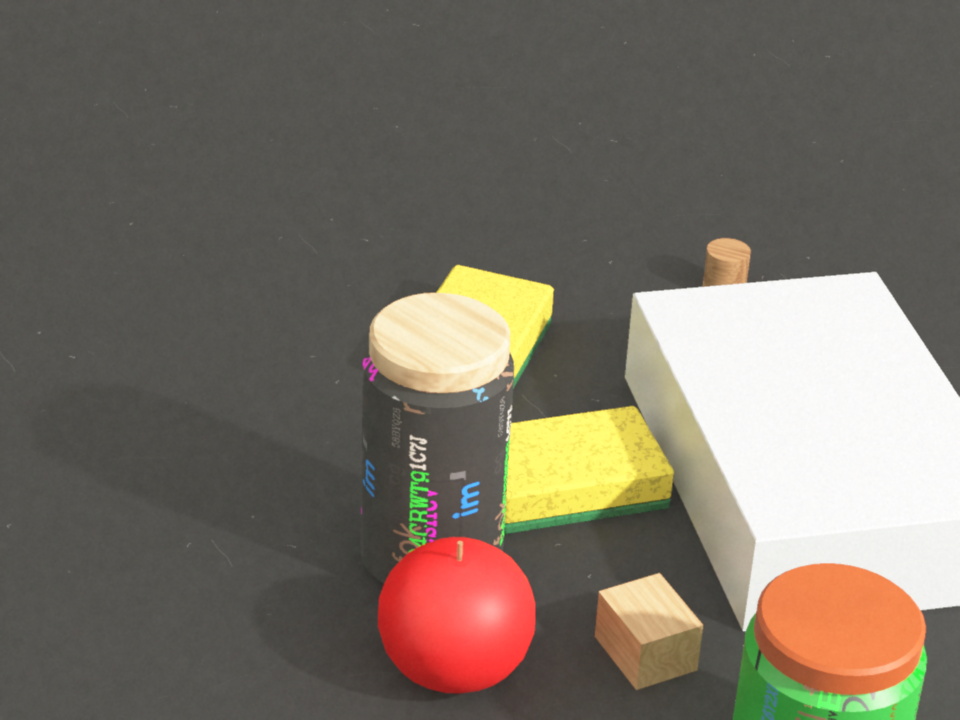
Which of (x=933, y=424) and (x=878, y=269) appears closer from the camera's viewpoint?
(x=933, y=424)

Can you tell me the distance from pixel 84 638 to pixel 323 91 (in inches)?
22.82

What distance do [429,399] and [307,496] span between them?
0.536 feet

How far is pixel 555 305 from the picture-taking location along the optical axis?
136.4cm

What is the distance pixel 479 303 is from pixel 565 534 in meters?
0.153

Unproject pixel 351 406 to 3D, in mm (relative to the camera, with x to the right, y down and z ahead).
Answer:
(-73, 26, 1271)

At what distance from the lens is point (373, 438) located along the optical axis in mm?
1094

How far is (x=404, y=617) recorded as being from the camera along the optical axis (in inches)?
41.27

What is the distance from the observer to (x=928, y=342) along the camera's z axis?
1349 mm

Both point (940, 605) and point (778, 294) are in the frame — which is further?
point (778, 294)

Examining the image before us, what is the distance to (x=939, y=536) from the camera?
1119mm

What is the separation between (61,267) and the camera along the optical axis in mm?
1376

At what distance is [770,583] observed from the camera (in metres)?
1.003

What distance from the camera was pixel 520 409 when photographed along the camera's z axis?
1275mm

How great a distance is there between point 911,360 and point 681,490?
0.146 m

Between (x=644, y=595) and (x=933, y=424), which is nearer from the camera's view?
(x=644, y=595)

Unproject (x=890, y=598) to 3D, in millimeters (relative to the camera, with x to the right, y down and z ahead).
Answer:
(183, 106, 997)
